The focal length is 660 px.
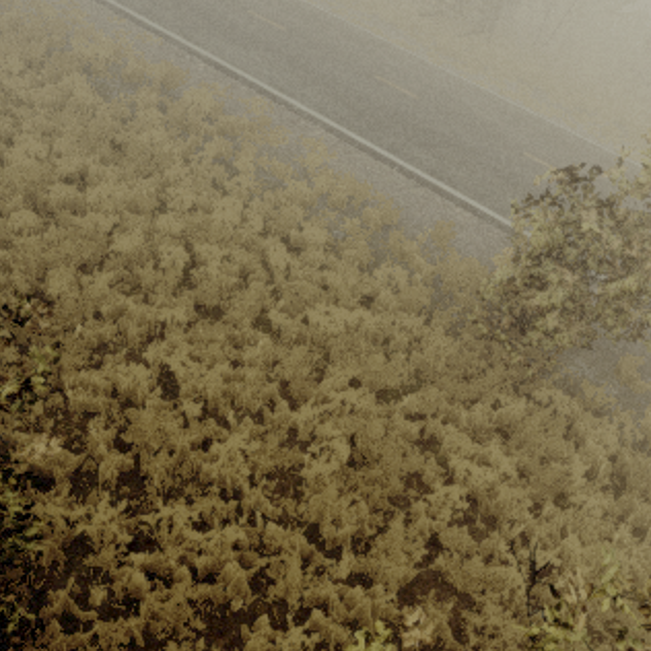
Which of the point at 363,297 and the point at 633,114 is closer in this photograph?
the point at 363,297

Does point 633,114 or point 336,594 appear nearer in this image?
point 336,594

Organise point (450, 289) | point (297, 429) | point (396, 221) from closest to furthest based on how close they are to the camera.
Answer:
1. point (297, 429)
2. point (450, 289)
3. point (396, 221)

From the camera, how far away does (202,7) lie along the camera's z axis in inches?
768

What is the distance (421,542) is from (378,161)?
962 cm

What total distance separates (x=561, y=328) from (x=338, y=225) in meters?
5.03

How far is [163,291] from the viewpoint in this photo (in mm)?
10222

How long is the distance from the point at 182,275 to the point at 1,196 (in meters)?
3.29

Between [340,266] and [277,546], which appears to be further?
[340,266]

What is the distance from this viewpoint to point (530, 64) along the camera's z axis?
2220cm

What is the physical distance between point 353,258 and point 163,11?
11509 mm

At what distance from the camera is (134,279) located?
1072cm

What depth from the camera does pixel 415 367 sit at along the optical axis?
10.5 m

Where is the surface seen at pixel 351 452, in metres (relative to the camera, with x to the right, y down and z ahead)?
(0.39, 1.65, 9.09)

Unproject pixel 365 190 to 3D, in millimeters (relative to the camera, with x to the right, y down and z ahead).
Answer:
(837, -2742, 12962)

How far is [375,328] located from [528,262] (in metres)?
2.67

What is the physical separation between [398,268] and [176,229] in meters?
3.82

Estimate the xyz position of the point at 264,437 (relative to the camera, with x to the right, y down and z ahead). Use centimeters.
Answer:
(-75, 142, 898)

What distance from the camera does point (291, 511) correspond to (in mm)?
8279

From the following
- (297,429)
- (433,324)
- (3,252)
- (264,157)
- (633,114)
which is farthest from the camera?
(633,114)

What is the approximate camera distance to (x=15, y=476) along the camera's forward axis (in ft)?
14.1

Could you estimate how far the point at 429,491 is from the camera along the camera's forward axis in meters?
8.88

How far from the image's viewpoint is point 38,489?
790cm
